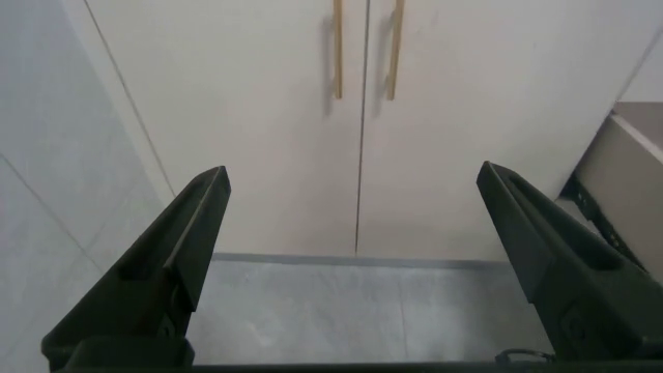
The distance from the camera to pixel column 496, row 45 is 47 cm.
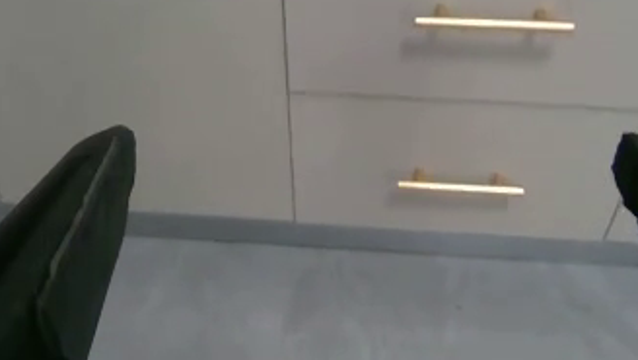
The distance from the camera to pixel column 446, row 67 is 62 cm.
